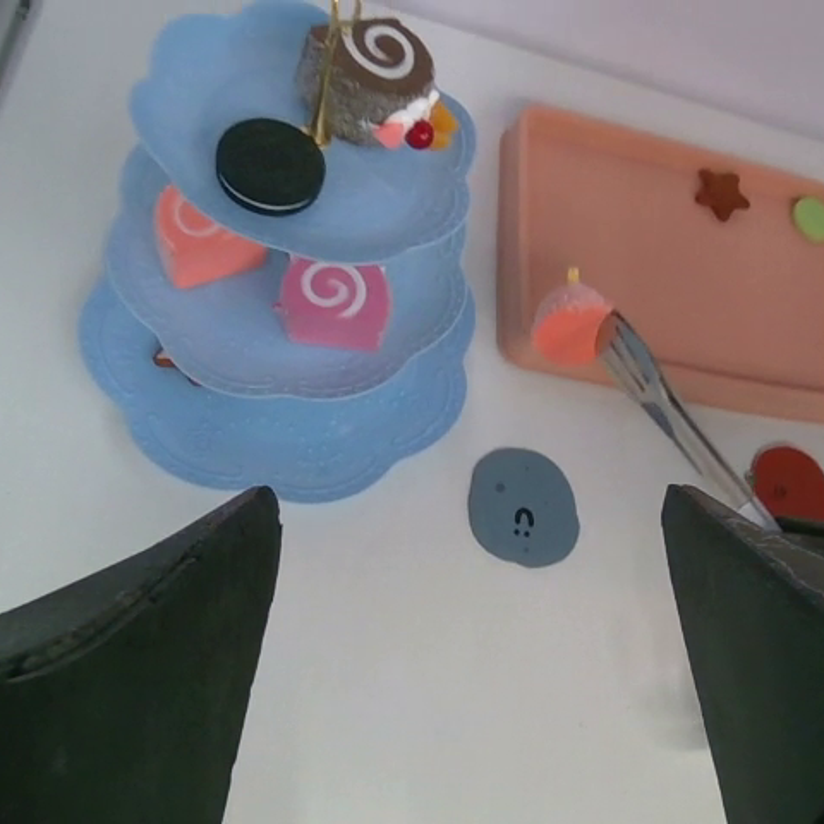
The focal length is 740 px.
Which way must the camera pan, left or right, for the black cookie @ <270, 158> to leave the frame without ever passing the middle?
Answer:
right
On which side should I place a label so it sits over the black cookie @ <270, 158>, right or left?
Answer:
left
